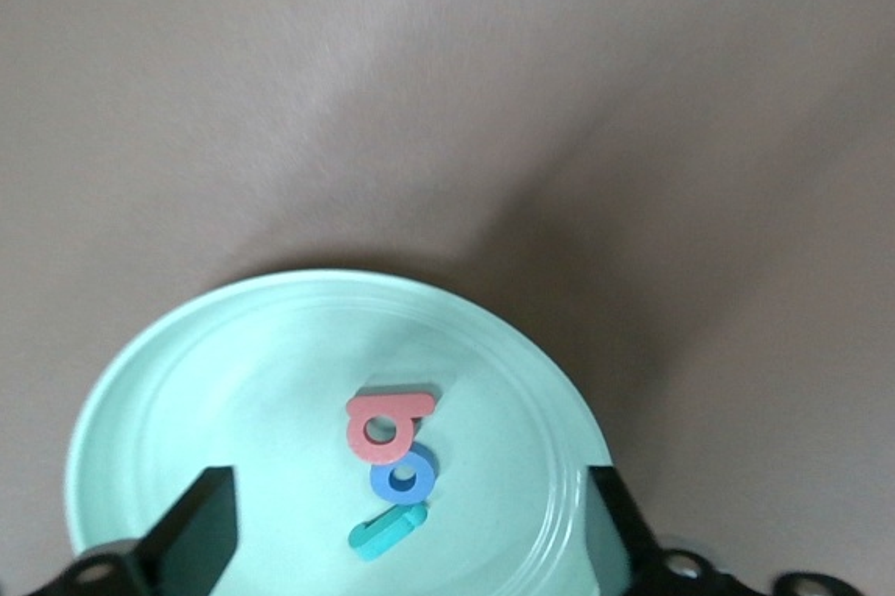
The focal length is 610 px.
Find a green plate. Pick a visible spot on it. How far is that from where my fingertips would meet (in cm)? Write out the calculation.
Where the fingertips would meet: pixel (412, 480), depth ≈ 16.4 cm
Green plate: pixel (244, 378), depth ≈ 22.2 cm
Forward = object depth - fingertip depth = 22.2 - 16.4 = 5.8 cm
Right of the fingertips ≈ -6.6 cm
Down from the fingertips ≈ -1.6 cm
Distance = sqrt(forward^2 + right^2 + down^2) = sqrt(5.8^2 + (-6.6)^2 + (-1.6)^2) = 8.9 cm
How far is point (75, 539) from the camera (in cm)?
21.5
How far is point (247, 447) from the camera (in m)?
0.231
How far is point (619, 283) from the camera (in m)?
0.221
